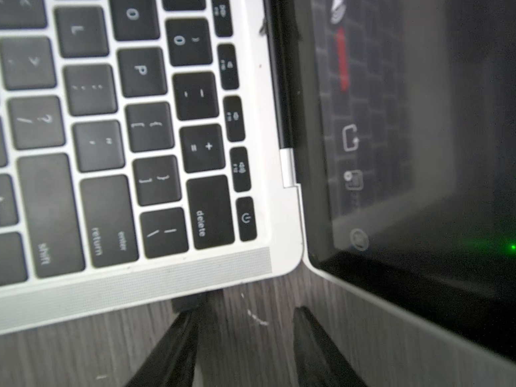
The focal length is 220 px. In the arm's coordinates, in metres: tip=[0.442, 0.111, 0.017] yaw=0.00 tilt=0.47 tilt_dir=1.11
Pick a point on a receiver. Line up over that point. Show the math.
Receiver: at (188, 301)
Going straight down, the gripper lands at: (248, 310)
Offset right in the image ≈ -0.025 m
Offset up in the image ≈ 0.009 m
Image right, in the arm's axes = (cos(yaw), sin(yaw)) = (cos(0.00), sin(0.00)) = (1.000, 0.000)
Image up, in the arm's axes = (-sin(yaw), cos(yaw)) = (0.000, 1.000)
Move = offset right × image right + offset up × image up = -0.025 × (1.000, 0.000) + 0.009 × (0.000, 1.000) = (-0.025, 0.009) m
New position = tip + move = (0.442, 0.111) + (-0.025, 0.009) = (0.417, 0.120) m
Length of the move = √((-0.025)² + 0.009²) = 0.027 m
Lined up to begin with (within 0.02 m)? 0.027 ≥ 0.02, so no
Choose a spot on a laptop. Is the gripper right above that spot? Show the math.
Laptop: at (121, 288)
Going straight down, the gripper lands at: (248, 310)
Offset right in the image ≈ -0.050 m
Offset up in the image ≈ 0.016 m
Image right, in the arm's axes = (cos(yaw), sin(yaw)) = (cos(0.00), sin(0.00)) = (1.000, 0.000)
Image up, in the arm's axes = (-sin(yaw), cos(yaw)) = (0.000, 1.000)
Move = offset right × image right + offset up × image up = -0.050 × (1.000, 0.000) + 0.016 × (0.000, 1.000) = (-0.050, 0.016) m
New position = tip + move = (0.442, 0.111) + (-0.050, 0.016) = (0.392, 0.127) m
Length of the move = √((-0.050)² + 0.016²) = 0.052 m
Lined up (within 0.02 m)? 0.052 ≥ 0.02, so no
